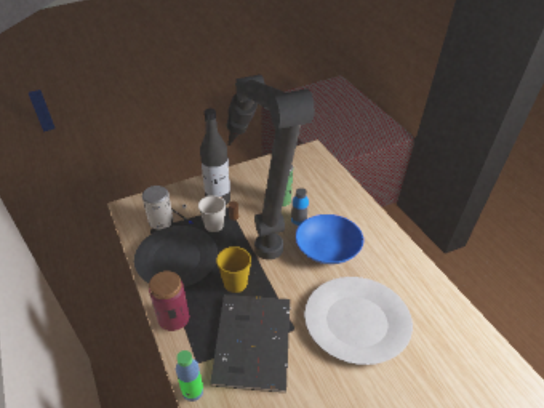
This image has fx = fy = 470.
Which one is less deep in the scene, pixel (392,327) or the can at (157,207)?
Answer: pixel (392,327)
Depth reading at the bowl at (330,239)? I need it in m. A rough figure will do. Just the number.
Answer: 1.3
depth check: the bottle at (215,160) vs the book at (252,344), which is farther
Answer: bottle
distance from camera to pixel (271,196)? I need it in m. A rough figure will do. Just the number.
Answer: 1.1
How far away does pixel (242,256) sit from the point where this was shot? I need it in m. A rough figure will do. Just the number.
Answer: 1.2
